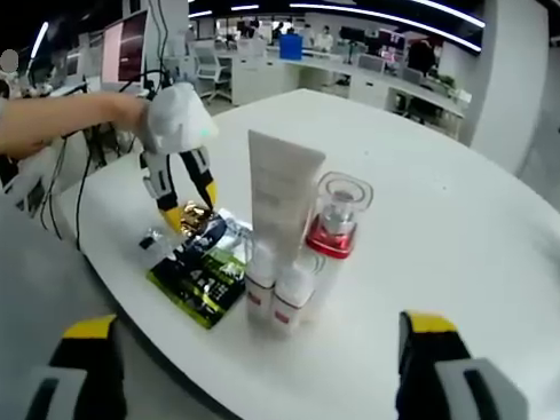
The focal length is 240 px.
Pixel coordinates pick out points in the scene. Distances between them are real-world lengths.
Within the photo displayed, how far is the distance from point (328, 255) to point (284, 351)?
4.88 inches

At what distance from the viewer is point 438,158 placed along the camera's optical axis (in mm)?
641

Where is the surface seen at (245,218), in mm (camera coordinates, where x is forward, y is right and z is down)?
(365, -52, 12)

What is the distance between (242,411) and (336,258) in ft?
0.55

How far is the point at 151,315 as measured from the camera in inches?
8.96

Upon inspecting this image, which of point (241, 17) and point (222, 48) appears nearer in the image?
point (222, 48)

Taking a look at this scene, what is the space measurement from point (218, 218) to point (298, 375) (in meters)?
0.25

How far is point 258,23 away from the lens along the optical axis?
3.91m

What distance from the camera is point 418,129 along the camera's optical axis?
0.84m

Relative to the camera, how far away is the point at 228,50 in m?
2.82

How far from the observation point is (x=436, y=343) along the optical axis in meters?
0.07

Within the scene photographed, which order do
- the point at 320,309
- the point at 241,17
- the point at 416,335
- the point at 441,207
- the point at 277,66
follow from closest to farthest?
the point at 416,335
the point at 320,309
the point at 441,207
the point at 277,66
the point at 241,17

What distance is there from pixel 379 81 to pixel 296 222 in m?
2.35

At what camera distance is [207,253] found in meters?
0.30

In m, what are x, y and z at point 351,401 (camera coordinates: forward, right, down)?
(0.175, 0.076, 0.188)

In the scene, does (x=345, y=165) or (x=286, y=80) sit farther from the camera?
(x=286, y=80)

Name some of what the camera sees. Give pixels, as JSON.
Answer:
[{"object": "red ring", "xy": [326, 240]}]

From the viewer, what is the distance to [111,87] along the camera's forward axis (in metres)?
0.56
